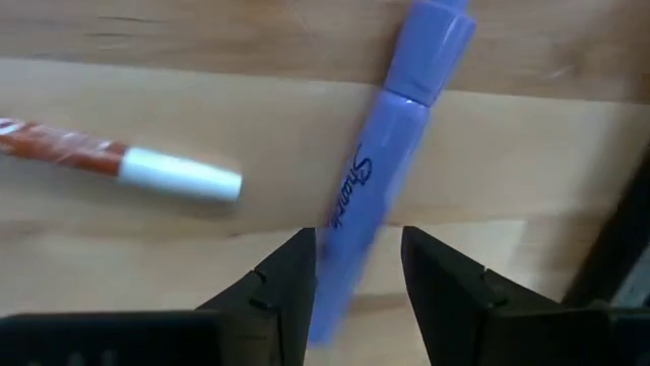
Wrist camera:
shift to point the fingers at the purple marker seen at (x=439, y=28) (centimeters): right by 2, then up by 6
